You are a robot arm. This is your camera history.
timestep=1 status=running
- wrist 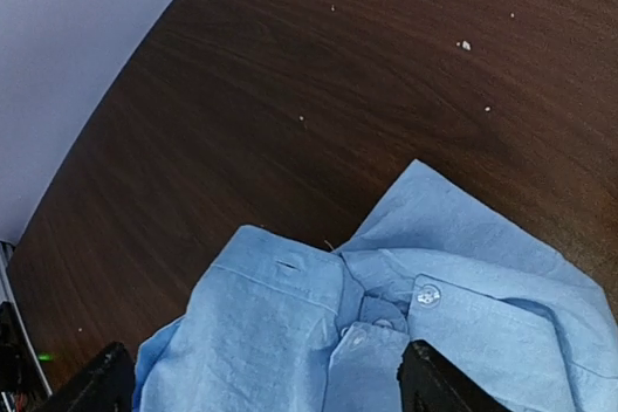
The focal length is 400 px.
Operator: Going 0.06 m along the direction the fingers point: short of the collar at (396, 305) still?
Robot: yes
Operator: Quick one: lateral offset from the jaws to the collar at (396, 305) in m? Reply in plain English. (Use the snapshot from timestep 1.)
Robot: Relative to the jaws, the side-to-side position of the collar at (396, 305) is 0.070 m to the right.
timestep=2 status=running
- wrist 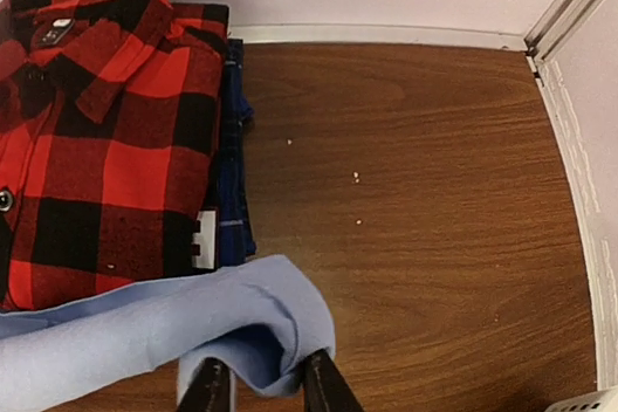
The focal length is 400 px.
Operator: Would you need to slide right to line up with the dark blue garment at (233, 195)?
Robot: no
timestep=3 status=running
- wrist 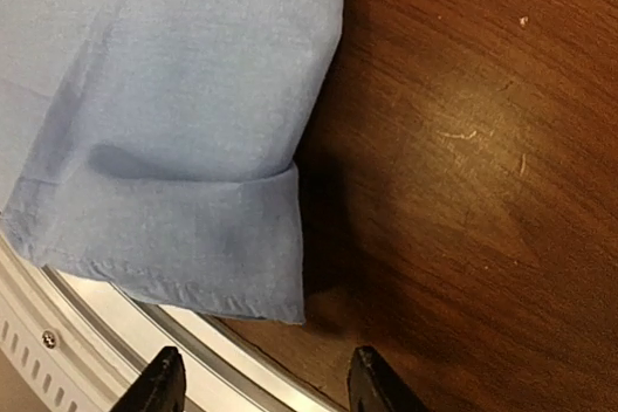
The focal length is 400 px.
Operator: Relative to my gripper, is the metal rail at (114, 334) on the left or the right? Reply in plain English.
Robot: Compared with the jaws, the metal rail at (114, 334) is off to the left.
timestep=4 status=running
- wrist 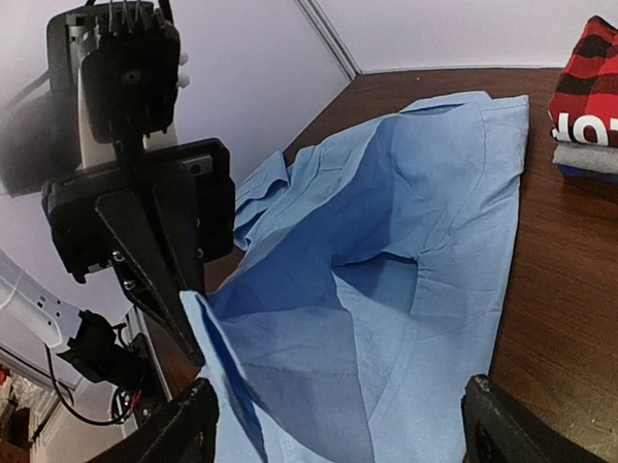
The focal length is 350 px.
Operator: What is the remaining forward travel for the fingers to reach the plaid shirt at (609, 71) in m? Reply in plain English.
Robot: Measured along the approach axis, the fingertips are short of the plaid shirt at (609, 71) by 0.213 m.
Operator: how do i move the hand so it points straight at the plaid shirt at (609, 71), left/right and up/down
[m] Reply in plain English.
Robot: To line the gripper up with the plaid shirt at (609, 71), it should move 0.256 m to the right and 0.113 m up.
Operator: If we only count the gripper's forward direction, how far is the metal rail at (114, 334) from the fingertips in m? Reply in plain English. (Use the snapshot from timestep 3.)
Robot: Measured along the approach axis, the fingertips are short of the metal rail at (114, 334) by 0.053 m.
